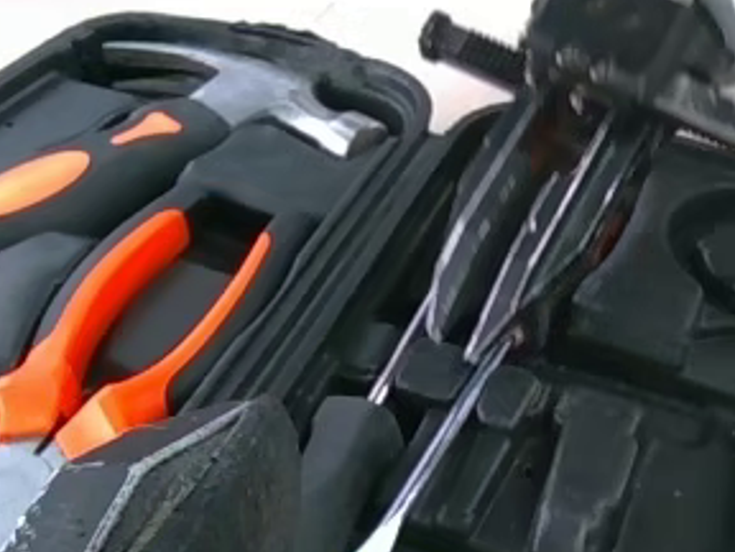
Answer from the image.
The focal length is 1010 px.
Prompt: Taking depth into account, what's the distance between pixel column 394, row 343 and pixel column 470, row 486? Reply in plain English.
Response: Roughly 1.8 inches in a straight line.

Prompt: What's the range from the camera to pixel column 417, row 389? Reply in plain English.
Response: It's roughly 9.5 inches from the lens.

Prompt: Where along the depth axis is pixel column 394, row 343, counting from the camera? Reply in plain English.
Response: I'd estimate 10.0 inches.

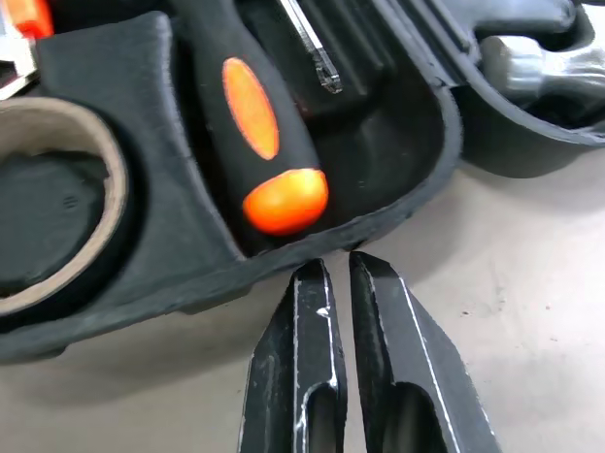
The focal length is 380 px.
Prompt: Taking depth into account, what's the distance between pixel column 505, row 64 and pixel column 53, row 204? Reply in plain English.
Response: Roughly 4.9 inches in a straight line.

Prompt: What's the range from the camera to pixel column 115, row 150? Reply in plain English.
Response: It's roughly 3.4 inches from the lens.

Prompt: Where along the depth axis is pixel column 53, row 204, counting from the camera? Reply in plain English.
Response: I'd estimate 3.6 inches.

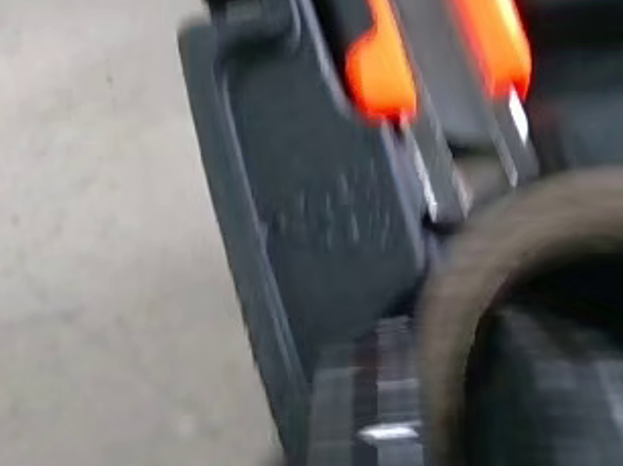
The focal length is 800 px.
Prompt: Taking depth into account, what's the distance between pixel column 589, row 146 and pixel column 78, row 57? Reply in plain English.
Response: Roughly 3.5 inches in a straight line.

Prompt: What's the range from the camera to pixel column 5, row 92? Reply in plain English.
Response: It's roughly 5.6 inches from the lens.

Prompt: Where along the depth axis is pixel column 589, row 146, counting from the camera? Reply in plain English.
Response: I'd estimate 4.5 inches.

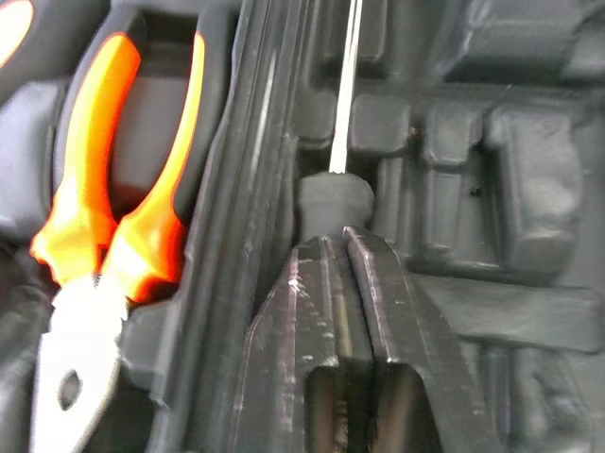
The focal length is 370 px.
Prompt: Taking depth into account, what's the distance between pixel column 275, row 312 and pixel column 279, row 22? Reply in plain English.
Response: Roughly 4.0 inches in a straight line.

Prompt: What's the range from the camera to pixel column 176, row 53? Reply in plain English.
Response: It's roughly 5.4 inches from the lens.

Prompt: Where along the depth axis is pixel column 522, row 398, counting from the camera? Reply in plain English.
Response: I'd estimate 3.7 inches.

